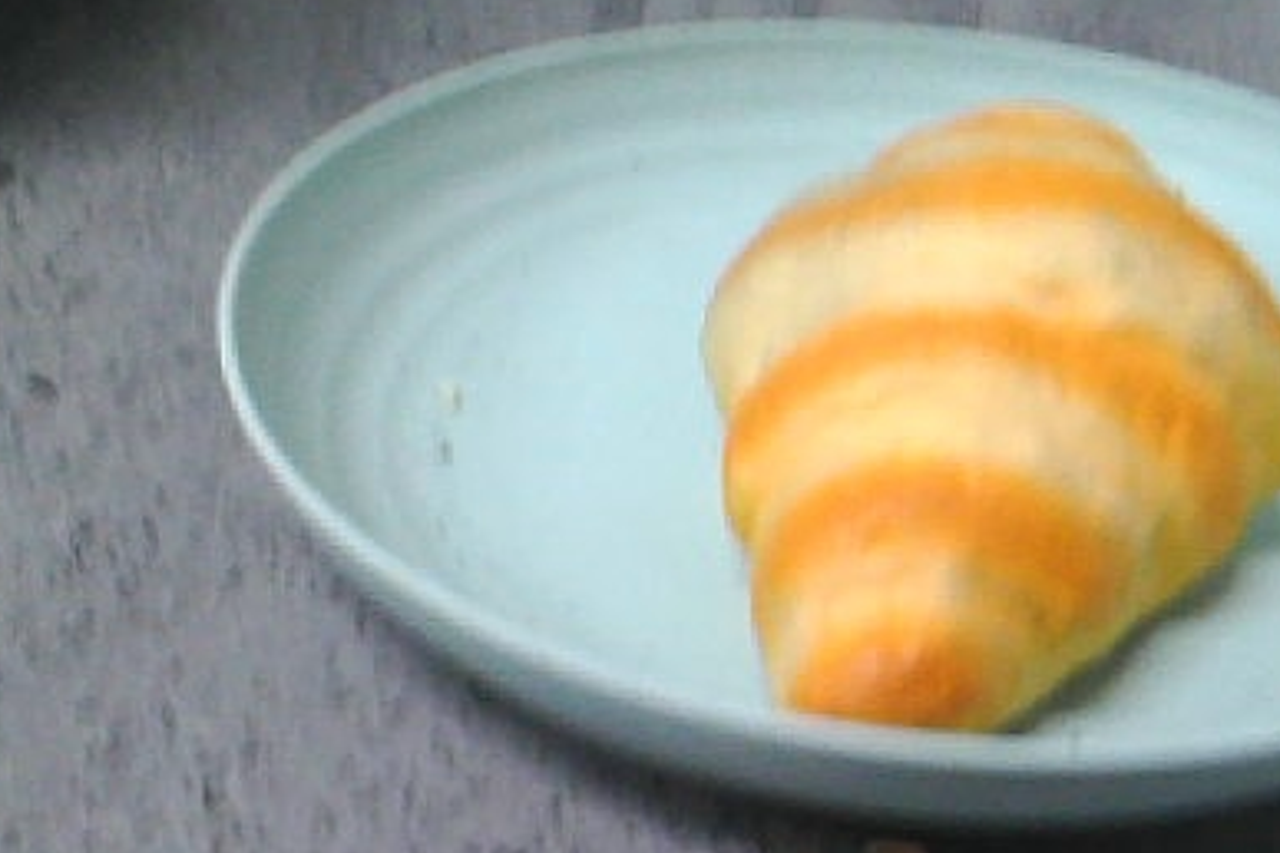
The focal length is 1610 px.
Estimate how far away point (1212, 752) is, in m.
0.17
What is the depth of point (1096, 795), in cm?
16.8
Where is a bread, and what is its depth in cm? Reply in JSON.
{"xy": [1000, 414], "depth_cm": 19.3}
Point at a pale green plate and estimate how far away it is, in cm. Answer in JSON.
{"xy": [425, 371], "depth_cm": 25.3}
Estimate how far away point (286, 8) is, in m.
0.39
